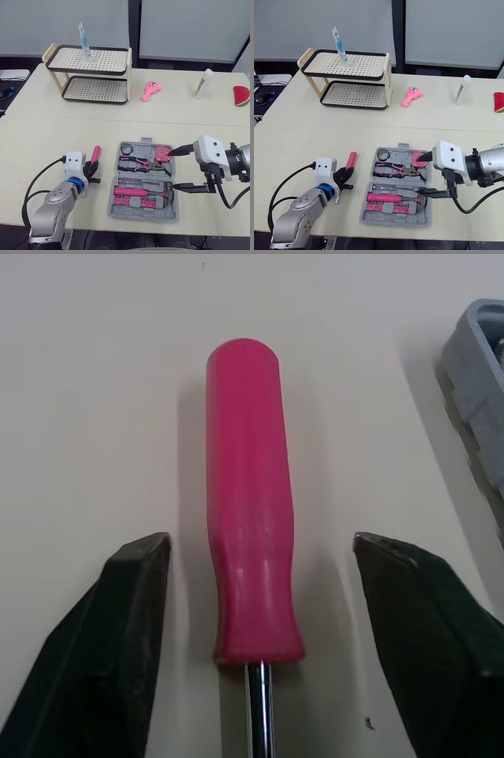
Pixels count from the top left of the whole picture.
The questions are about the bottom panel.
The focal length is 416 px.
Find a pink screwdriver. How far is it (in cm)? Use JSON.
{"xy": [247, 496], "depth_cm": 9.4}
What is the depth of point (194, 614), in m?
0.10
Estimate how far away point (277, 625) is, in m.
0.09
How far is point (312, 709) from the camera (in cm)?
9.1
